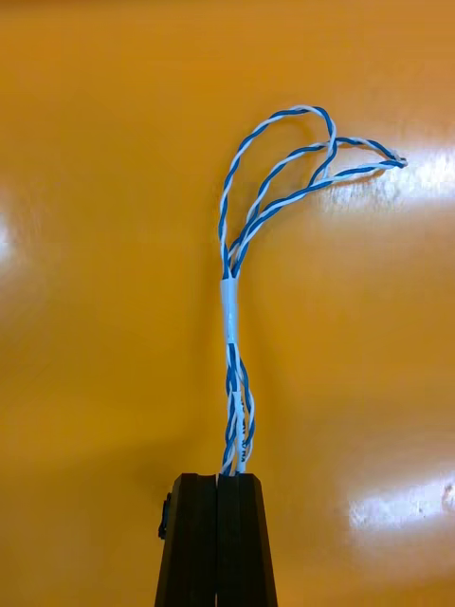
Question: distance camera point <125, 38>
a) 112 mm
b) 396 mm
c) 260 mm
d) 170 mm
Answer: a) 112 mm

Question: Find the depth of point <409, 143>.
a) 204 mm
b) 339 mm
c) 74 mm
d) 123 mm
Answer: d) 123 mm

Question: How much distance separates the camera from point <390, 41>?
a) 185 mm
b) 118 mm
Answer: b) 118 mm

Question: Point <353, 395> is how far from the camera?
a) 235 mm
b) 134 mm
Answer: b) 134 mm

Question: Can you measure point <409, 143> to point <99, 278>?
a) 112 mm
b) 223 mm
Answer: a) 112 mm

